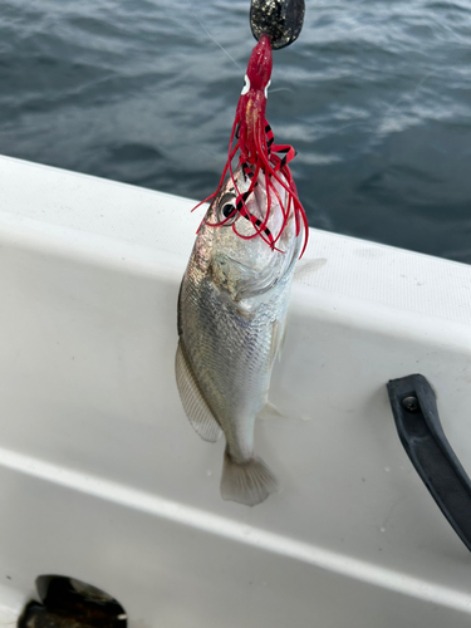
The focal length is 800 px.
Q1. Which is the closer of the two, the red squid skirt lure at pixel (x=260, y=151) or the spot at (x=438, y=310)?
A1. The red squid skirt lure at pixel (x=260, y=151)

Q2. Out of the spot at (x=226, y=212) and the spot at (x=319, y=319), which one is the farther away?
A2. The spot at (x=319, y=319)

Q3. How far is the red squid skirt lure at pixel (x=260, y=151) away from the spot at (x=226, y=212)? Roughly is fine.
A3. 5 centimetres

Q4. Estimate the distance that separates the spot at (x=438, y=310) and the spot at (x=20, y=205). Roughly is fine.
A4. 33 centimetres

